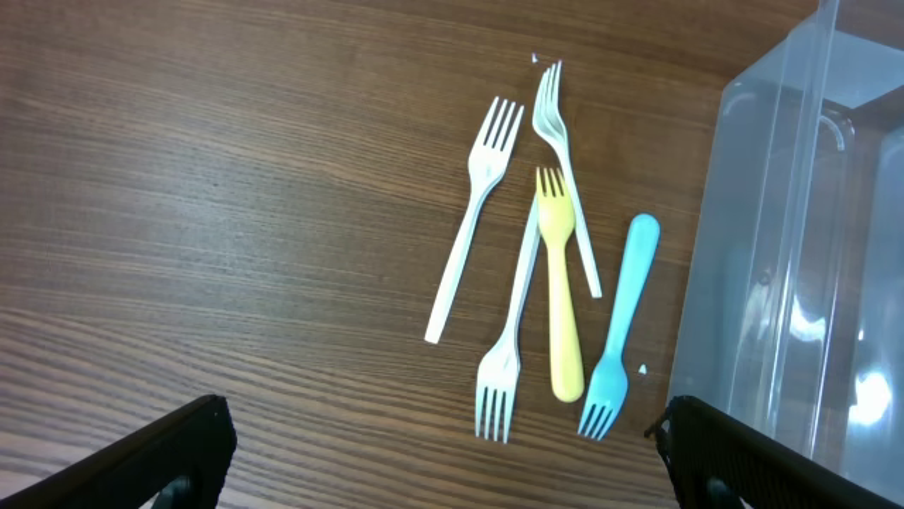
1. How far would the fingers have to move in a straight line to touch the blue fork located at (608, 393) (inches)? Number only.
9.2
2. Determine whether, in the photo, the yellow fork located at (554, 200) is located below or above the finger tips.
above
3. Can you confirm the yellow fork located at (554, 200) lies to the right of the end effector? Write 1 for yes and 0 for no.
1
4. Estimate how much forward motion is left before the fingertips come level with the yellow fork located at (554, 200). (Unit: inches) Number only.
9.0
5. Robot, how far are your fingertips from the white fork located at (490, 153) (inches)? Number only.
9.8
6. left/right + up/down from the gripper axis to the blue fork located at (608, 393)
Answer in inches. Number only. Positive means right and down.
(4.0, 5.5)
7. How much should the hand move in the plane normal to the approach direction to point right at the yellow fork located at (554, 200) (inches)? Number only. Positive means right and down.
(2.8, 1.3)
